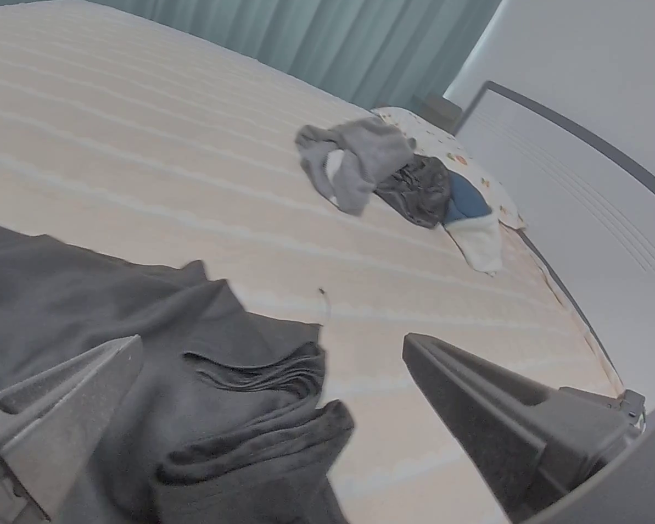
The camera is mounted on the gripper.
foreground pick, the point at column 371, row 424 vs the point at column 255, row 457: point at column 255, row 457
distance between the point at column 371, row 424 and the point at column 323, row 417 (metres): 0.053
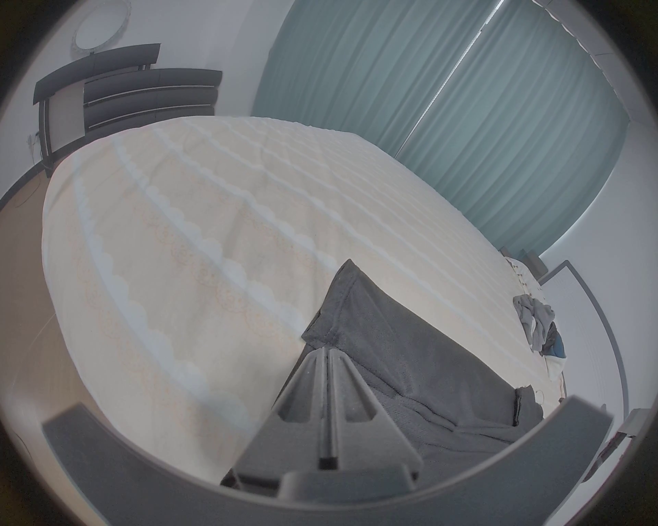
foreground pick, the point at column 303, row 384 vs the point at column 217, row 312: point at column 303, row 384
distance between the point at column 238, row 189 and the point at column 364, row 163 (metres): 0.485
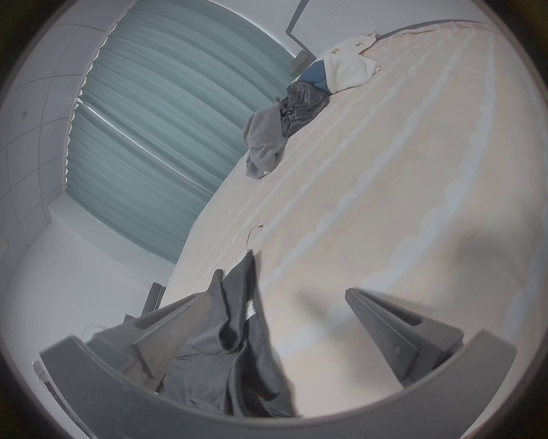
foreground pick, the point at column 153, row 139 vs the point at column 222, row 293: point at column 222, row 293
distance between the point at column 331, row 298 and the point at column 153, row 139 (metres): 1.939
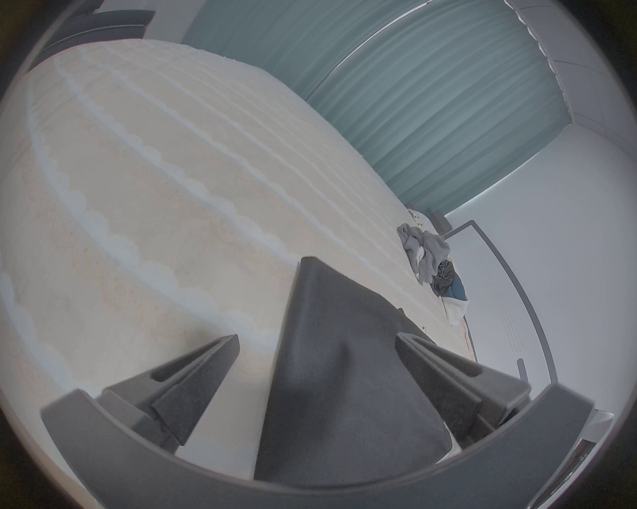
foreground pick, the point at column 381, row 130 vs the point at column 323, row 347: point at column 323, row 347
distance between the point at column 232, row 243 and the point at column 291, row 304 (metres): 0.066
